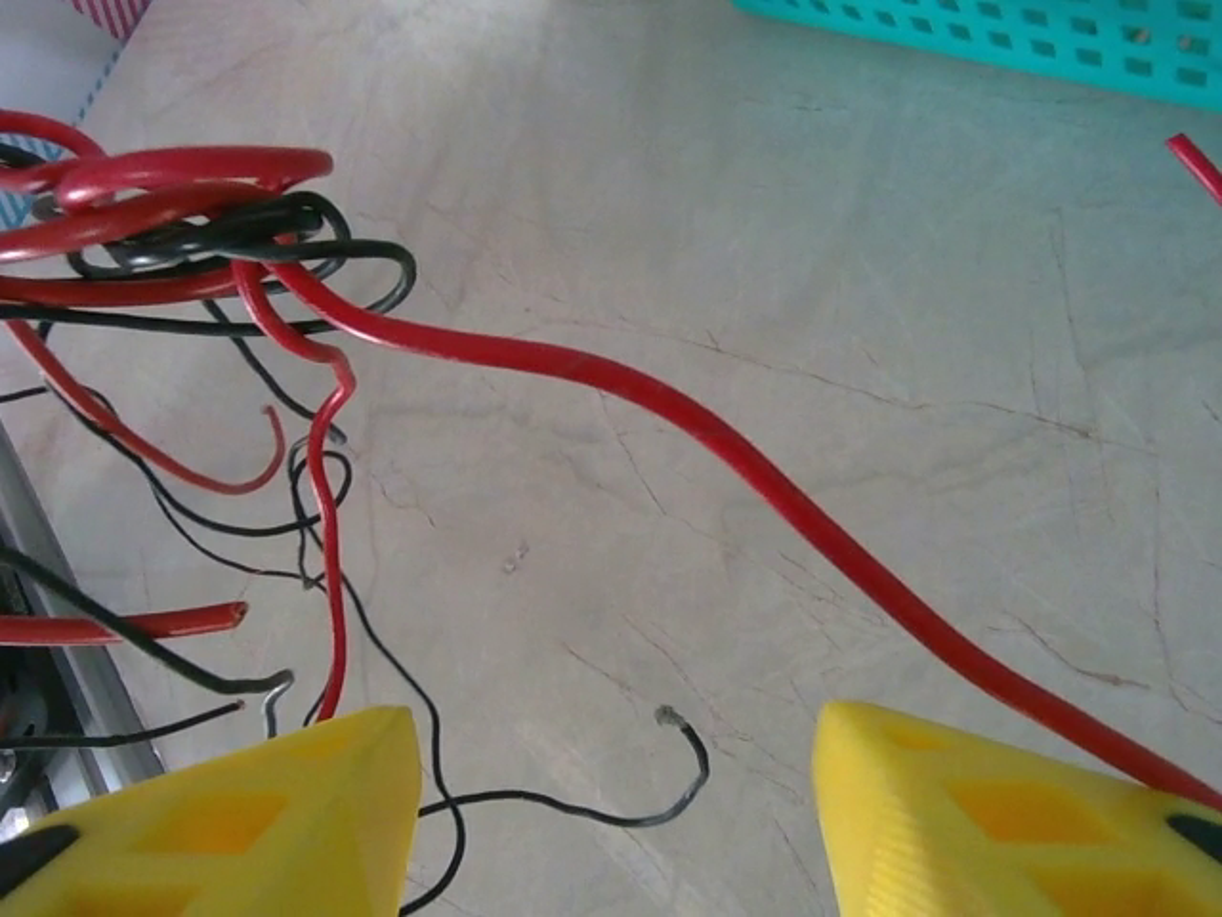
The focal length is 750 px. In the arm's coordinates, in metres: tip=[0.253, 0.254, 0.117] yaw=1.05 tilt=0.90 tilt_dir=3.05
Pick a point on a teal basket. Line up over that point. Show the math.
Teal basket: pixel (1156, 48)
Spot straight below the gripper: (816, 732)
Error right in the image ≈ 0.092 m
Error up in the image ≈ 0.132 m
Image right, in the arm's axes = (cos(yaw), sin(yaw)) = (cos(1.05), sin(1.05)) = (0.498, 0.867)
Image up, in the arm's axes = (-sin(yaw), cos(yaw)) = (-0.867, 0.498)
Move = error right × image right + error up × image up = 0.092 × (0.498, 0.867) + 0.132 × (-0.867, 0.498) = (-0.069, 0.146) m
Target = tip + move = (0.253, 0.254) + (-0.069, 0.146) = (0.184, 0.400) m
Length of the move = √((-0.069)² + 0.146²) = 0.161 m
Lined up before moving (within 0.02 m)? 0.161 ≥ 0.02, so no
